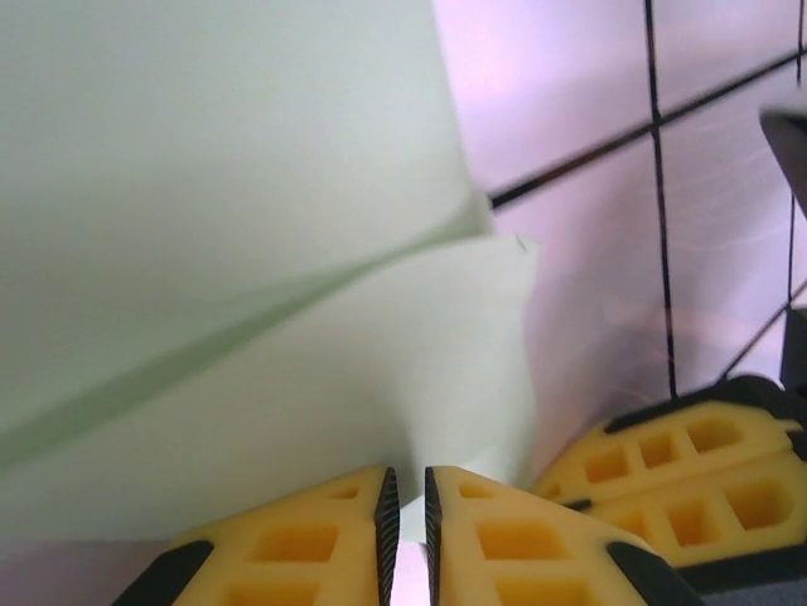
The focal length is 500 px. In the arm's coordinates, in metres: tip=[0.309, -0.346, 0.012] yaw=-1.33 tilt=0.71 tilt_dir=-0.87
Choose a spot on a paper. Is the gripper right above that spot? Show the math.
Paper: at (252, 190)
Going straight down, the gripper lands at: (397, 480)
Offset right in the image: about -0.027 m
Offset up in the image: about 0.054 m
Image right, in the arm's axes = (cos(yaw), sin(yaw)) = (cos(-1.33), sin(-1.33)) = (0.238, -0.971)
Image up, in the arm's axes = (-sin(yaw), cos(yaw)) = (0.971, 0.238)
Move = offset right * image right + offset up * image up = -0.027 * (0.238, -0.971) + 0.054 * (0.971, 0.238) = (0.046, 0.039) m
Target = tip + move = (0.309, -0.346) + (0.046, 0.039) = (0.355, -0.307) m
Distance to move = sqrt(0.046^2 + 0.039^2) = 0.060 m
Lined up (within 0.02 m)? 0.060 >= 0.02, so no
